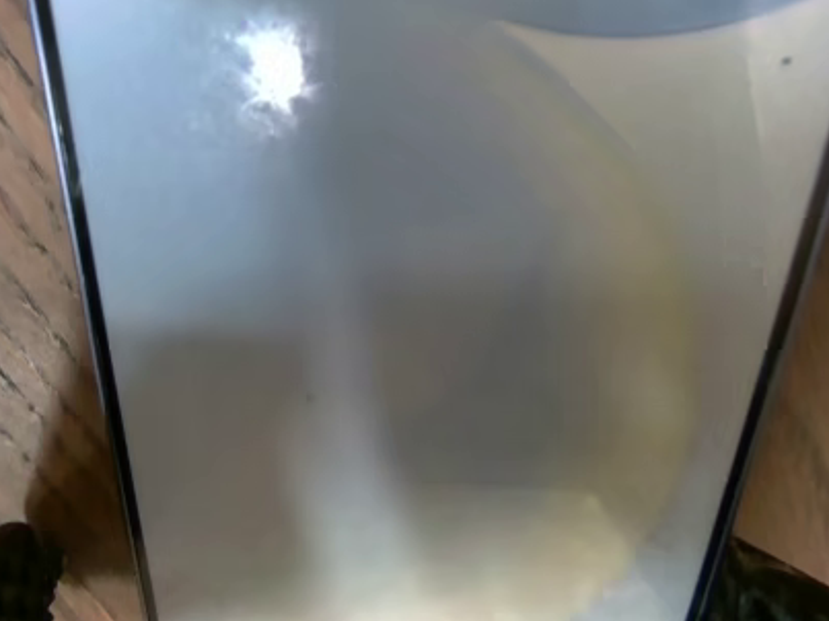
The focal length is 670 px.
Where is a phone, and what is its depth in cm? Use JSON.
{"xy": [451, 171], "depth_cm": 7.3}
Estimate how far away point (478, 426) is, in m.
0.086
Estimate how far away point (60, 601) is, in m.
0.103
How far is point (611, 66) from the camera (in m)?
0.068
